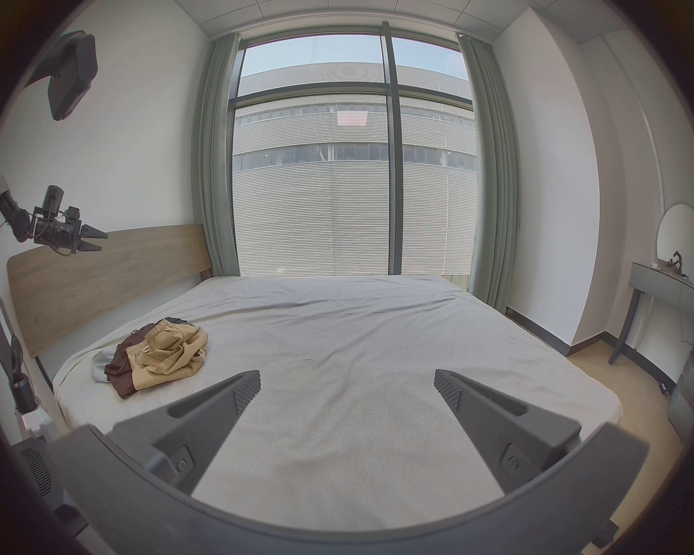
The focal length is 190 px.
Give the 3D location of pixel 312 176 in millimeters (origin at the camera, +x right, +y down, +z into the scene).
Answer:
(-289, -833, 1427)

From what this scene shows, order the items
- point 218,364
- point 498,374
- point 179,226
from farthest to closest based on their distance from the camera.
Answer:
point 179,226 → point 218,364 → point 498,374

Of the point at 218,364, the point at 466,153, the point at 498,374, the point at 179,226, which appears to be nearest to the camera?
the point at 498,374

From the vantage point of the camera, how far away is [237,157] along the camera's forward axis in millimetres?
1355

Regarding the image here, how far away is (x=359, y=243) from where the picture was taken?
5.191 ft

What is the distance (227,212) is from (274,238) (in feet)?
1.490

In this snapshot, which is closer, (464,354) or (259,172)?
(464,354)

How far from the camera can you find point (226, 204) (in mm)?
1313

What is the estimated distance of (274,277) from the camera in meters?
1.615

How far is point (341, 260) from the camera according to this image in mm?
1612

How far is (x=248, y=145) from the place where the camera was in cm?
133.2

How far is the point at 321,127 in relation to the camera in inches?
51.96

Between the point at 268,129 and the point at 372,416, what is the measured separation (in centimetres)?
199.1

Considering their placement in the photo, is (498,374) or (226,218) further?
(226,218)

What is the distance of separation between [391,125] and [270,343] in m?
1.711

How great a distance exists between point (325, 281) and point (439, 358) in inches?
38.43

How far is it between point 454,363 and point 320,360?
0.401 metres

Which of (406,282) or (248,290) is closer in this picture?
(248,290)

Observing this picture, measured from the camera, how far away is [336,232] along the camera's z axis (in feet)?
5.092

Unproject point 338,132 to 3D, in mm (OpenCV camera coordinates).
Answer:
(-68, -1216, 1337)

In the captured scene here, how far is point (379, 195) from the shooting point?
1.485 meters

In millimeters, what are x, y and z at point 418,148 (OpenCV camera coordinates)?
(580, -1049, 1293)

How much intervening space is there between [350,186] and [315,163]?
1.160ft
